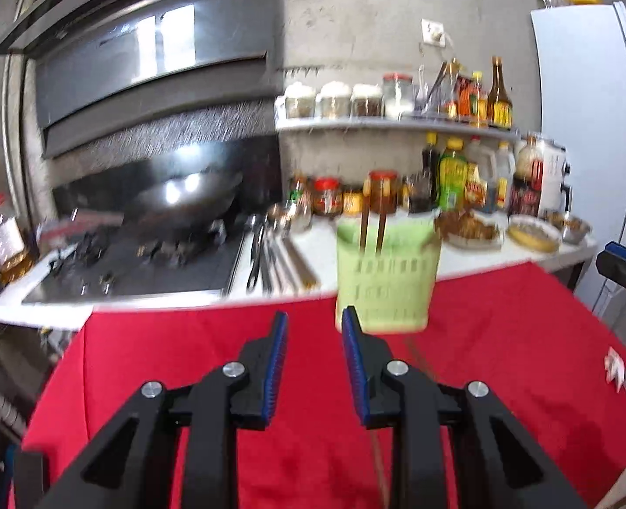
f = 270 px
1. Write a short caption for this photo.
Robot gripper facing a cluttered kitchen counter
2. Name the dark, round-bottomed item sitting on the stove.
A wok
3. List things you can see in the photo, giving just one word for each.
Basket, chopsticks, bottles, jars, stove, wok, shelf, tablecloth, outlet, gripper
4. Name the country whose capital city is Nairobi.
Kenya
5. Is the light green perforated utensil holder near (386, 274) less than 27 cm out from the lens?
No
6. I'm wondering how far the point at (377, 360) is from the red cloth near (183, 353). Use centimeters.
Roughly 35.5 cm
